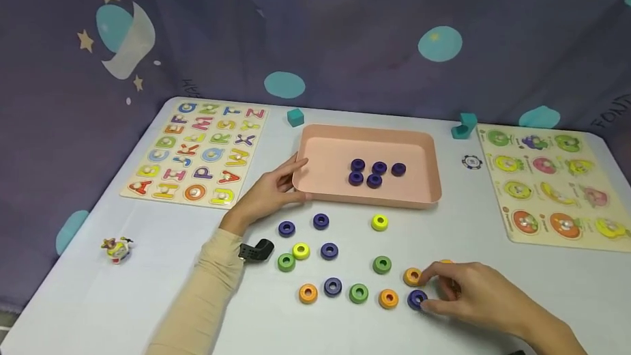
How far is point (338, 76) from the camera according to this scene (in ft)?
2.182

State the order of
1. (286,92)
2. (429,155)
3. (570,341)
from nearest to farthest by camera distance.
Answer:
(570,341)
(429,155)
(286,92)

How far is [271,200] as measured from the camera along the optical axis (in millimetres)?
535

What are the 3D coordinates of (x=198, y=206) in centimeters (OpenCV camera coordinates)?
(-21.5, 6.0, 59.5)

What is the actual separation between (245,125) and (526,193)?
585 mm

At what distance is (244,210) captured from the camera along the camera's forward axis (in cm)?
51.6

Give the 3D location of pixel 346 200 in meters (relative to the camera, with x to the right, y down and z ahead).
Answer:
(0.058, 0.048, 0.604)

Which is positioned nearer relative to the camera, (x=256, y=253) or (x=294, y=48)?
(x=256, y=253)

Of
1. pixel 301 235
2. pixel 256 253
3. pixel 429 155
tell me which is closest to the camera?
pixel 256 253

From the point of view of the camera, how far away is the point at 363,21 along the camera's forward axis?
1.744 feet

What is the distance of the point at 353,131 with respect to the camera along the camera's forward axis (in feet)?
2.251

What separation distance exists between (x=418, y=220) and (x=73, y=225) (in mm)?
599

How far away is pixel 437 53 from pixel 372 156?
0.249 m

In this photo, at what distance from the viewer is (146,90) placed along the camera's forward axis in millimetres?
691

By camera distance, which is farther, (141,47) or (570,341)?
(141,47)

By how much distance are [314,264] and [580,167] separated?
569 millimetres

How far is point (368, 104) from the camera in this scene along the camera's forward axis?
0.726 meters

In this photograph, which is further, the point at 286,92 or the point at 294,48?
the point at 286,92

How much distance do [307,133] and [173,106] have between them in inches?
13.17

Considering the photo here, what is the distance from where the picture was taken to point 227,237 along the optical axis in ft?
1.602

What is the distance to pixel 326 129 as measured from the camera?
0.689 meters

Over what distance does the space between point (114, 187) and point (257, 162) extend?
0.901ft

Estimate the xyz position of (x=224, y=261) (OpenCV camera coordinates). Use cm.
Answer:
(-13.1, 13.4, 47.2)
